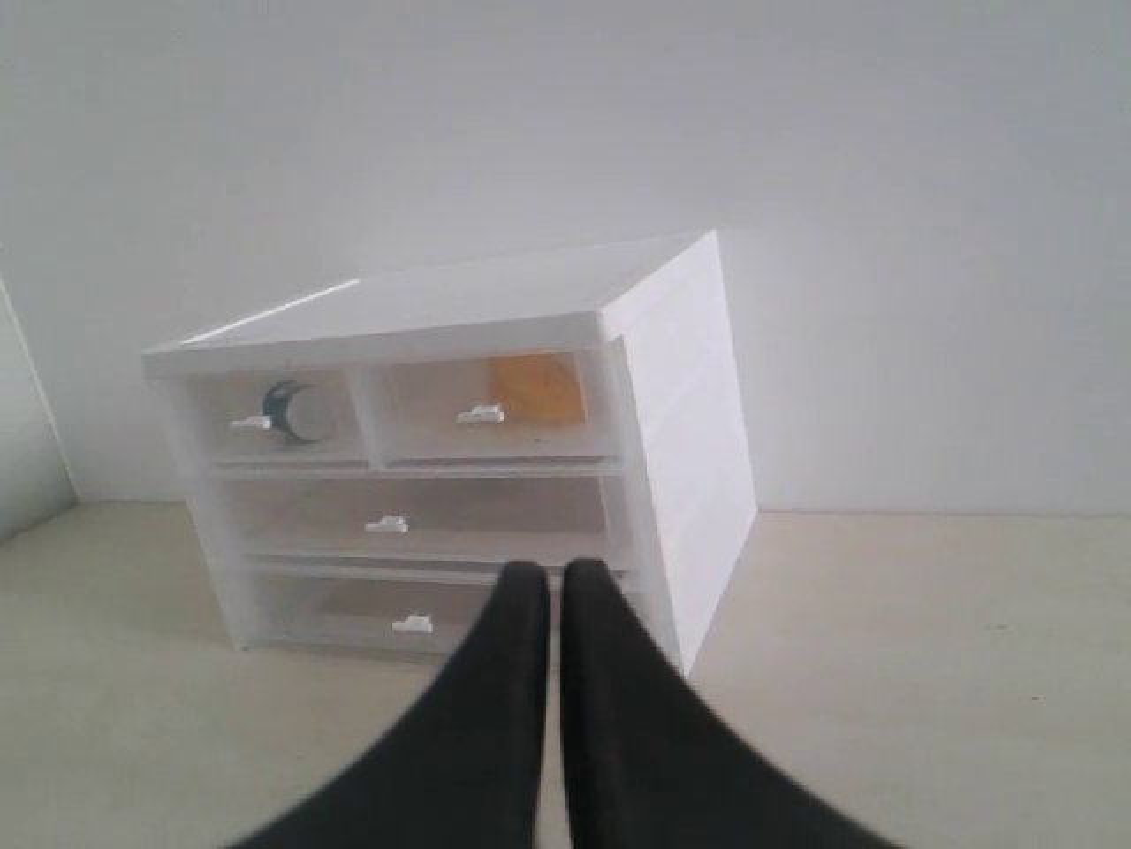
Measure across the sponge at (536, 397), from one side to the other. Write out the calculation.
Physical size: about 4.2 cm
Opposite edges: (536, 354), (536, 425)
Size in the image = 425 - 354 = 71 px
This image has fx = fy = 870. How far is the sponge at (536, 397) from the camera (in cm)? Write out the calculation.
Distance from the camera = focal length * physical size / size in the image = 870 * 4.2 / 71 = 51.5 cm
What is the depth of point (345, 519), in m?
0.597
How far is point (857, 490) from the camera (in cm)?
70.0
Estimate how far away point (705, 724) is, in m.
0.078
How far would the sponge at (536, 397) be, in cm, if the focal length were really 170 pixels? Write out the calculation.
Distance from the camera = focal length * physical size / size in the image = 170 * 4.2 / 71 = 10.1 cm
